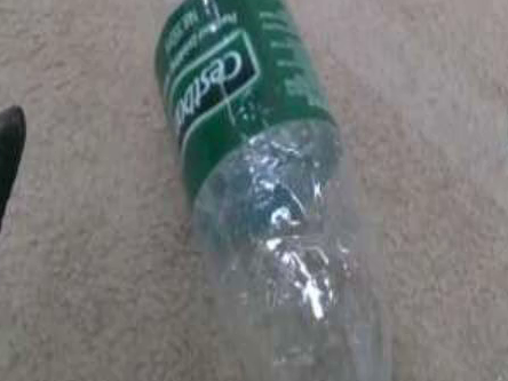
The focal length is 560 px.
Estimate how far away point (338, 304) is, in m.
0.171
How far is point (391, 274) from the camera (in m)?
0.233
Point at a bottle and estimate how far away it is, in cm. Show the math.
Pixel: (282, 236)
Edge pixels: (196, 245), (354, 191)
Size in the image = sqrt((354 - 196)^2 + (245 - 191)^2) = 167 px
Real size: about 5.6 cm
Depth = focal length * real size / size in the image = 560 * 5.6 / 167 = 18.8 cm
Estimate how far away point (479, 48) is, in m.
0.309
